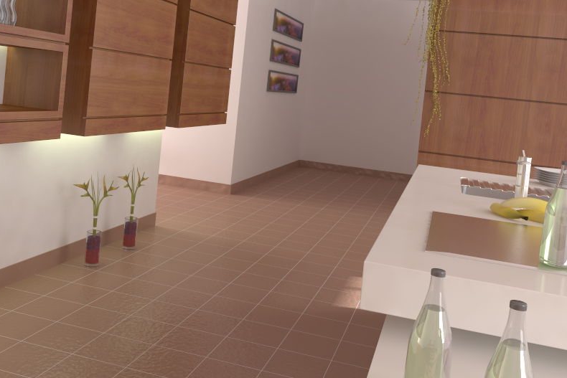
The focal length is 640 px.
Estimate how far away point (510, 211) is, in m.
1.992
